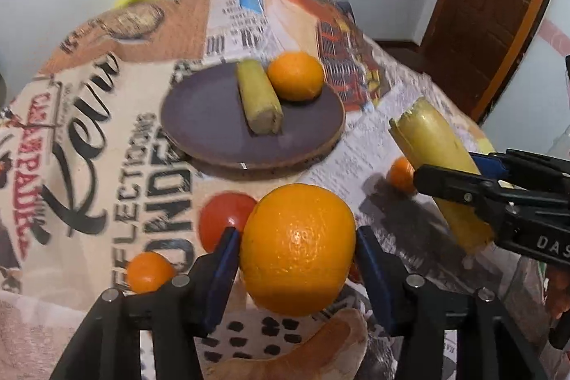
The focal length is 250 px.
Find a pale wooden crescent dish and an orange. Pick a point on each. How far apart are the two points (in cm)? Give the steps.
Pale wooden crescent dish: pixel (290, 375), depth ≈ 10.4 cm
Orange: pixel (295, 76), depth ≈ 25.6 cm
Offset across the image ≈ 21.1 cm
Depth offset = 25.6 - 10.4 = 15.2 cm
Total distance = √(offset across the image² + depth offset²) = √(21.1² + 15.2²) = 26.0 cm
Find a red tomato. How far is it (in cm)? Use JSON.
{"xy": [227, 219], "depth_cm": 14.2}
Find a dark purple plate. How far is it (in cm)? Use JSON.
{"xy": [217, 125], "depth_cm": 24.0}
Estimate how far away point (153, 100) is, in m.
0.258
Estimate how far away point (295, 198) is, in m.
0.110
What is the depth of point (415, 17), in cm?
170.7
